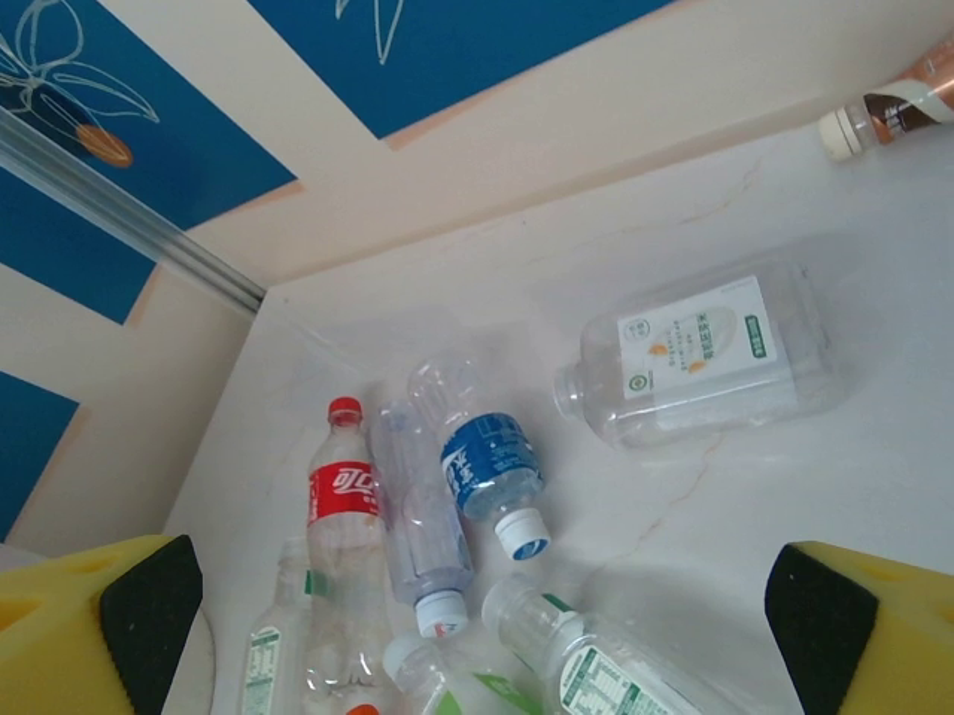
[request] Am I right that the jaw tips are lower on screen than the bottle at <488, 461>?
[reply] Yes.
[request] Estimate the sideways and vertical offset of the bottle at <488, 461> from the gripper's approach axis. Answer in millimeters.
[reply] Right: 5mm, then down: 158mm.
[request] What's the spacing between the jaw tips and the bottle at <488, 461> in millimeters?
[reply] Approx. 287mm.
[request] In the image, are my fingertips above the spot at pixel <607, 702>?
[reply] Yes.
